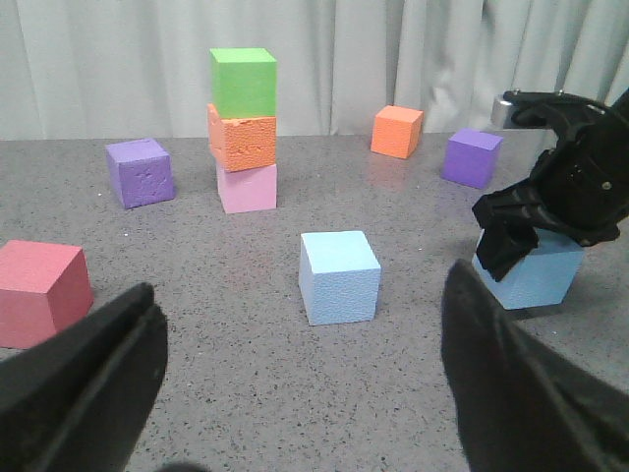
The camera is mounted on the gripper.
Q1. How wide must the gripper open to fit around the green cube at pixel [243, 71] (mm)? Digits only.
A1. 66

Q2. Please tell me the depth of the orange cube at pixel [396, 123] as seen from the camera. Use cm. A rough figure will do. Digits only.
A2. 72

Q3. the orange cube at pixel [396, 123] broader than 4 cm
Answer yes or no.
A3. Yes

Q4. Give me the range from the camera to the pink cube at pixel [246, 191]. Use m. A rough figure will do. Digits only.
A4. 0.57

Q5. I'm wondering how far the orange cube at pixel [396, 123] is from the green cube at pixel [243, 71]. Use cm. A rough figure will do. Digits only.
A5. 30

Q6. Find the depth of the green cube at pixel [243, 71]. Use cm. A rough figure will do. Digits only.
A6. 49

